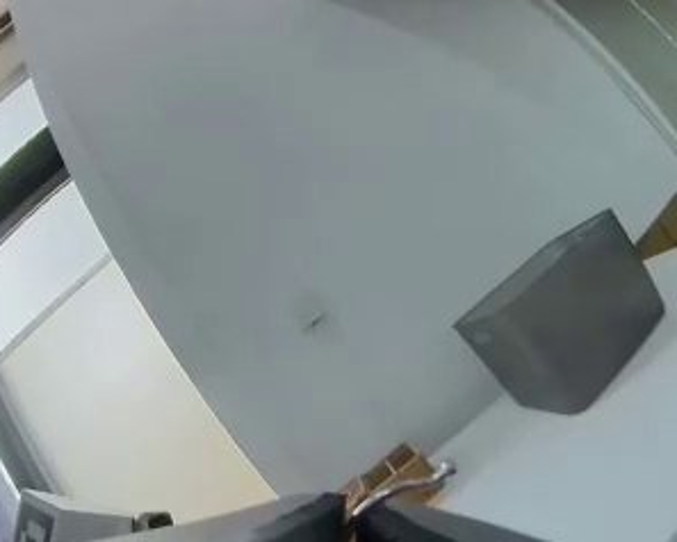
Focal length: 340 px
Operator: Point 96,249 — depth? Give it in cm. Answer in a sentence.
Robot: The photo places point 96,249 at a depth of 134 cm.
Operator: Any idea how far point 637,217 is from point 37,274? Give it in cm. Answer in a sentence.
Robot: Measured in 3D, the distance from point 637,217 to point 37,274 is 261 cm.
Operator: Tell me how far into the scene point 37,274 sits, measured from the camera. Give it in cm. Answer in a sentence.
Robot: Point 37,274 lies at roughly 129 cm from the camera.
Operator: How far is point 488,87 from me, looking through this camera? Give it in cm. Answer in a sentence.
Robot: The camera's distance to point 488,87 comes out to 128 cm.
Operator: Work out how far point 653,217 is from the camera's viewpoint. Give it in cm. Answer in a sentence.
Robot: Point 653,217 lies at roughly 119 cm from the camera.
